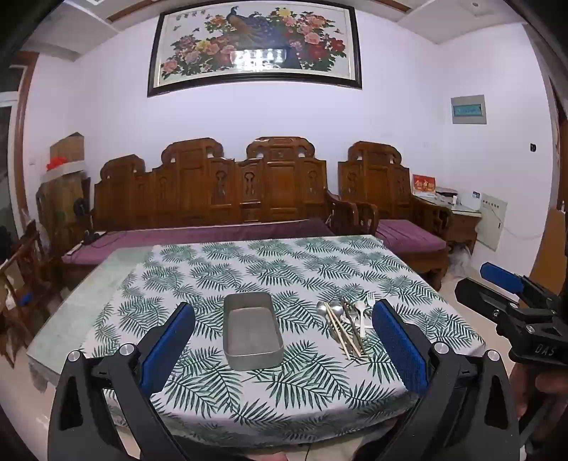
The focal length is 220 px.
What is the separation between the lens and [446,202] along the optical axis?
61.83 inches

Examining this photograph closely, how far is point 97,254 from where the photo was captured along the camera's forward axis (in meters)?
1.08

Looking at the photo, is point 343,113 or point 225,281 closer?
point 225,281

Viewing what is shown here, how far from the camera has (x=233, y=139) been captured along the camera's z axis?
1542 millimetres

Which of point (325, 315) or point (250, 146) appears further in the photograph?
point (250, 146)

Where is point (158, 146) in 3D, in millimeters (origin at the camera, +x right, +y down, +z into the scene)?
(-1040, -786, 1481)

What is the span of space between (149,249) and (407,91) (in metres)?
2.39

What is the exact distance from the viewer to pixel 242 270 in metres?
0.77

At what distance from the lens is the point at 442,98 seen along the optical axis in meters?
1.45

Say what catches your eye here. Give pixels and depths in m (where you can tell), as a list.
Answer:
- table (106, 280): 0.658 m
- empty grey metal tray (252, 350)
- leaf-print tablecloth (284, 269): 0.783 m
- carved wooden sofa (219, 190): 1.590 m

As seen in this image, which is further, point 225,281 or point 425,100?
point 425,100

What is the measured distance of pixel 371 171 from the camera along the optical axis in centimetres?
166.4

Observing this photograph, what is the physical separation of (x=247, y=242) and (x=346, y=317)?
60.8 cm

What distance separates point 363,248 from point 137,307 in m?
0.93

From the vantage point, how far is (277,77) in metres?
1.37

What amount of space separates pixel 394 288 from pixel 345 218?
0.67 meters

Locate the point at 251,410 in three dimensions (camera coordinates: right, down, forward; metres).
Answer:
(-0.059, 0.305, 0.303)

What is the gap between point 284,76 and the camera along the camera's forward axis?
1375mm
